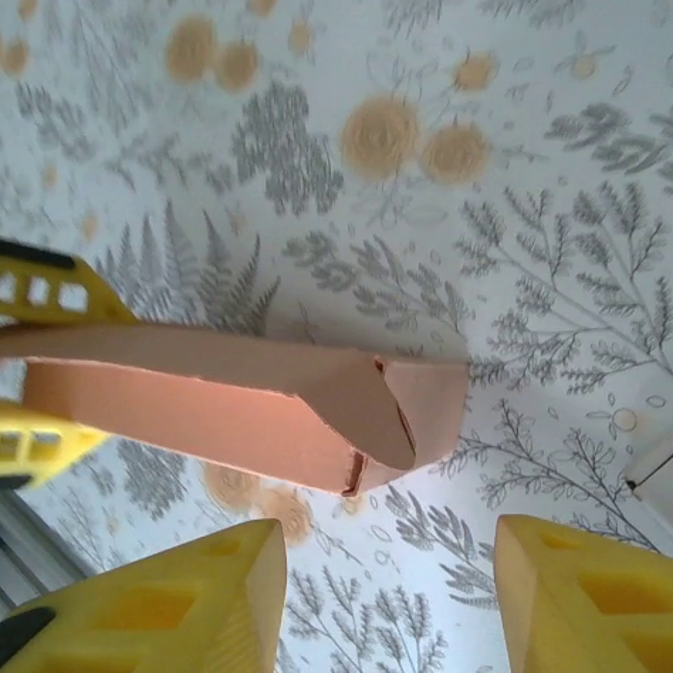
Euclidean distance to the paper box at [340, 420] from fingertips (cm): 4
